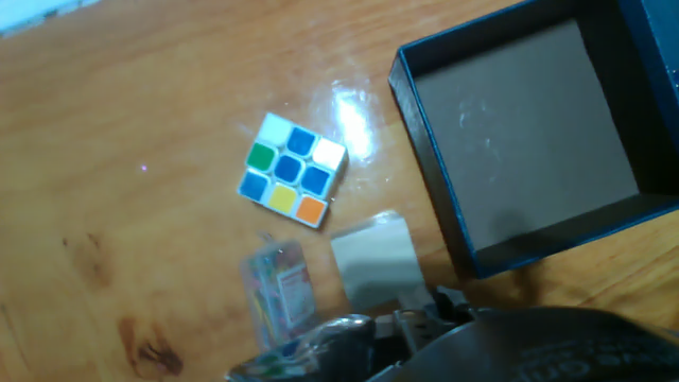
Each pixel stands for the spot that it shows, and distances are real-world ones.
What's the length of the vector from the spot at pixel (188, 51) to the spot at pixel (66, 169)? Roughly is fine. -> About 12 cm apart.
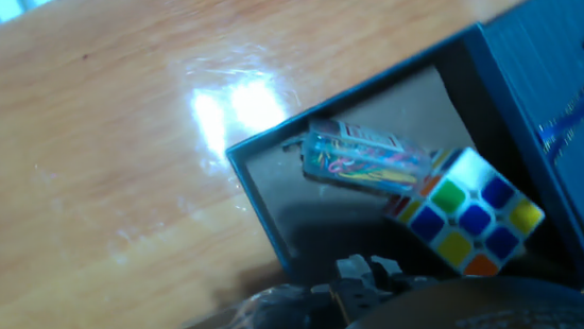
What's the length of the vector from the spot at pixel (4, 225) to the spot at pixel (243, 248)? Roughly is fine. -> About 15 cm apart.
